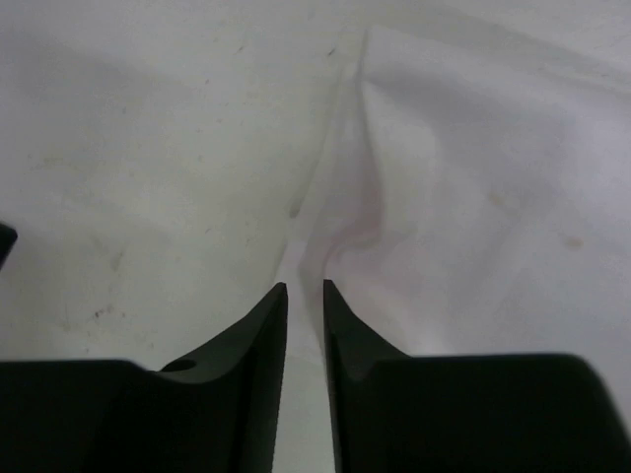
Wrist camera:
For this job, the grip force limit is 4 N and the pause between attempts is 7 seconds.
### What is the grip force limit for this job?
The grip force limit is 4 N.

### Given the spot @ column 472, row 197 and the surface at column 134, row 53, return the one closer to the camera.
the spot @ column 472, row 197

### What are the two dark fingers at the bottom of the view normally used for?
They are normally used for gripping and picking things up.

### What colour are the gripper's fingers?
Black

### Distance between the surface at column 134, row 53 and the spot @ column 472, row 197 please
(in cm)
roughly 22.4 cm

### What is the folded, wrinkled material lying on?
A pale, speckled flat surface

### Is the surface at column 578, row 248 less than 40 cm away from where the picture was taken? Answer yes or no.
yes

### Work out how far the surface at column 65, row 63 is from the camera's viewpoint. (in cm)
roughly 26.6 cm

